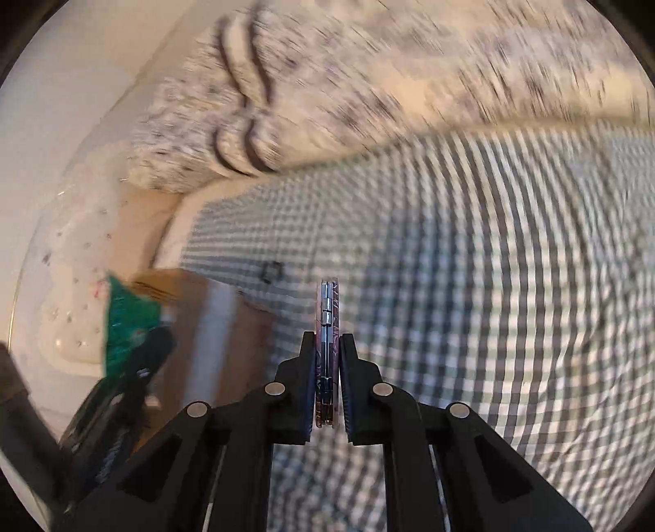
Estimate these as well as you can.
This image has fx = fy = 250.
A string stretched from the spot at column 257, row 255 to the spot at column 318, row 75 would measure 37 centimeters.
The spot at column 318, row 75 has a depth from the camera of 38 centimeters.
As the crow flies, the spot at column 341, row 277 to the spot at column 495, row 382 is 20 centimeters.
The camera's distance to the spot at column 366, row 132 comes out to 31 centimeters.
The spot at column 366, row 132 and the spot at column 120, row 248 sit about 99 centimeters from each other.
Between the spot at column 257, row 255 and the spot at column 341, row 277, the greater distance from the camera belongs to the spot at column 257, row 255.
From the camera's viewpoint, the closer of the spot at column 495, row 382 and the spot at column 500, row 204 is the spot at column 495, row 382.
The distance between the lens and the spot at column 120, row 248 is 76 centimeters.
